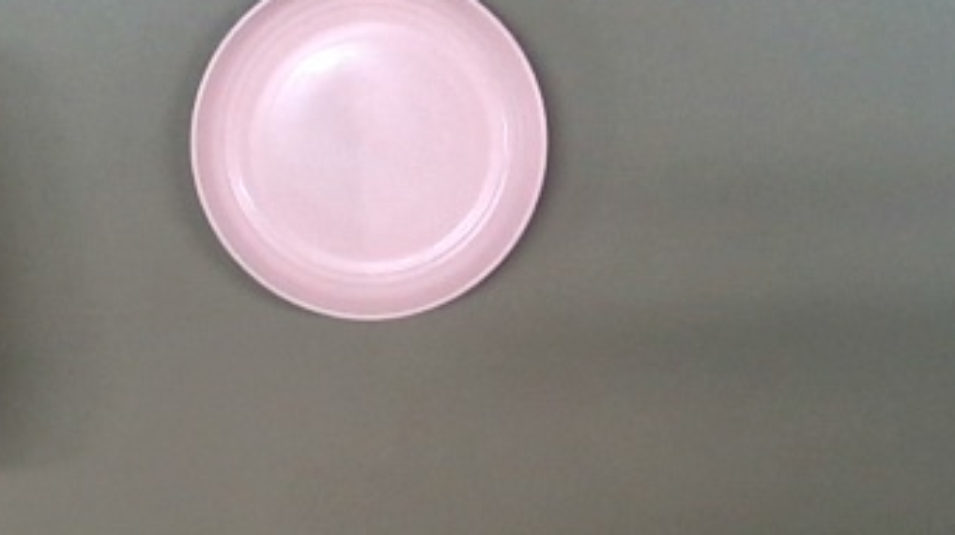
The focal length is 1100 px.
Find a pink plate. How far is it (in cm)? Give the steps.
Pixel: (367, 133)
Edge pixels: (192, 143), (545, 143)
Apparent span = 545 - 192 = 353 px
Real span ≈ 19.8 cm
Depth = focal length × real span / apparent span = 1100 × 19.8 / 353 = 61.7 cm
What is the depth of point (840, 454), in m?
0.652
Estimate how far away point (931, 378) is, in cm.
64.0
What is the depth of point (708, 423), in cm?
65.3
